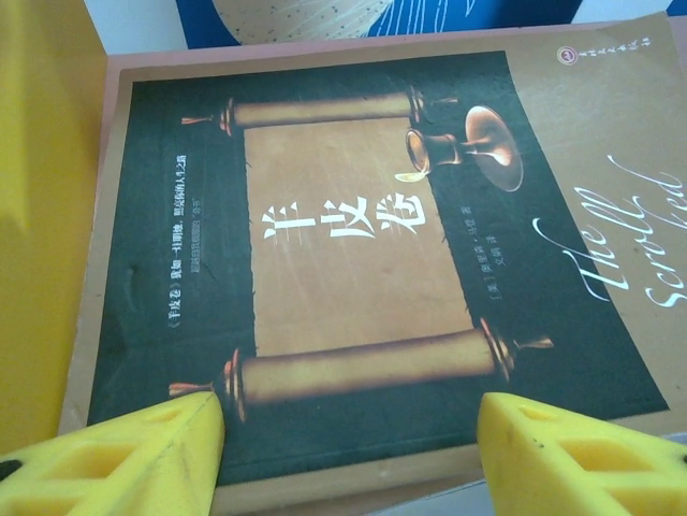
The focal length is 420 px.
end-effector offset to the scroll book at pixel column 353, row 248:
0 centimetres right, then 2 centimetres up, then 4 centimetres forward.
